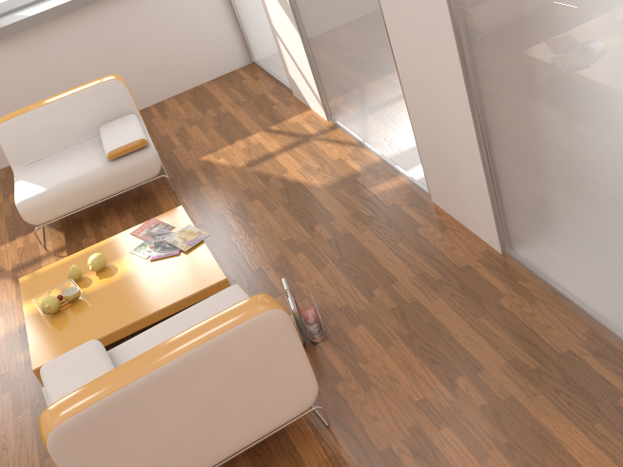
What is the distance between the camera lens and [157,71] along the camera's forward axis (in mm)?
7113

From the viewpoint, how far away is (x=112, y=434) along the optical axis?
9.22ft

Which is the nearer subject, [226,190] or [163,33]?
[226,190]

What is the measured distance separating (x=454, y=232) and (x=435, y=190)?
307 millimetres

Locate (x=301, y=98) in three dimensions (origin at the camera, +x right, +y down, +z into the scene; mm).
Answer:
(-73, -984, 6243)

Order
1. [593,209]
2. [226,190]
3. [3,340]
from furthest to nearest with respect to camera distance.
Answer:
[226,190] > [3,340] > [593,209]

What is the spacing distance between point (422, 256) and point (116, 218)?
231 cm

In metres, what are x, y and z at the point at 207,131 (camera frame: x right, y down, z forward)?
(-0.76, -0.74, 6.31)

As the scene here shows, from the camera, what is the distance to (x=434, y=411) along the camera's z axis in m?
3.17

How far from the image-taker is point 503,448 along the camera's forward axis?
9.53 feet

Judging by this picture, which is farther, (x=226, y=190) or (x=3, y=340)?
(x=226, y=190)

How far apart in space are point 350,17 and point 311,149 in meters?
1.18

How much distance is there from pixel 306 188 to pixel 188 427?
7.73 feet

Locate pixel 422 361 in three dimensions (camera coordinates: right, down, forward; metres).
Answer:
(0.46, 0.53, 3.43)

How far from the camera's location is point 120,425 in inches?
111

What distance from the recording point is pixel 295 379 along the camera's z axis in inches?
120

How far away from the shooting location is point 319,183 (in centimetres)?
507

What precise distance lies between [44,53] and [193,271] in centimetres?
326

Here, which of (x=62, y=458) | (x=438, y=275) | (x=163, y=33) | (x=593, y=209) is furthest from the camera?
(x=163, y=33)

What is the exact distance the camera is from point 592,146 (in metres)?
2.78

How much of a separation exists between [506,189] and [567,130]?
709 millimetres

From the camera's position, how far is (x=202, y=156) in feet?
19.5
